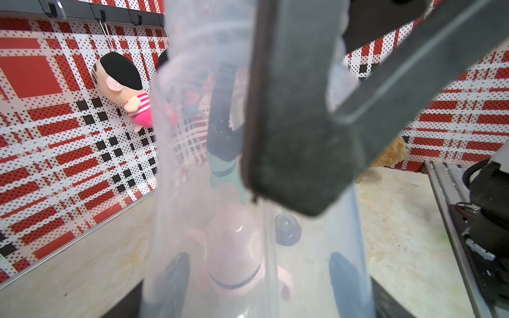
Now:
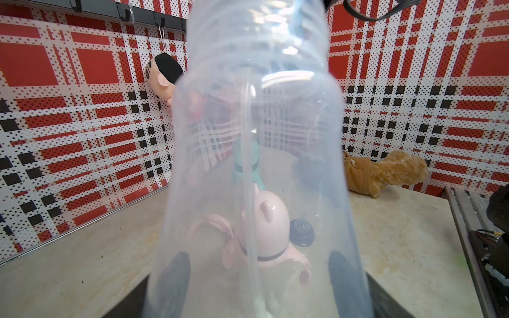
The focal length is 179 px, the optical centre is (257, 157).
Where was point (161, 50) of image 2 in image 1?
[110, 49]
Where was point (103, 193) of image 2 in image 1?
[66, 218]
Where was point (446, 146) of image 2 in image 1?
[423, 121]
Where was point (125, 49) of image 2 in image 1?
[63, 51]
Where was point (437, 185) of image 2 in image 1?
[416, 160]
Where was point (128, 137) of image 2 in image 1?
[87, 152]
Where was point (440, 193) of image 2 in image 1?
[420, 168]
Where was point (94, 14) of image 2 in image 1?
[11, 12]
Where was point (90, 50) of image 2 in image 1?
[14, 57]
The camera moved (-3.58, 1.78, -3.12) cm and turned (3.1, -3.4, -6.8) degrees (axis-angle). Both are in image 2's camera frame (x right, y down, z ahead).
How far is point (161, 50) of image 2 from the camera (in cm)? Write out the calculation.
In image 1: (110, 49)
Lens distortion: small, but non-square pixels can throw off triangulation
Estimated depth ~ 53.8 cm
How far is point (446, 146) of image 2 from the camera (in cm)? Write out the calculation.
In image 1: (423, 121)
Lens distortion: small
Without the rotation = (423, 121) rotated by (-3.1, 3.4, 6.8) degrees = (445, 151)
Parallax in y = 151 - 146 = 5 px, too small to triangulate
Estimated depth ~ 53.0 cm
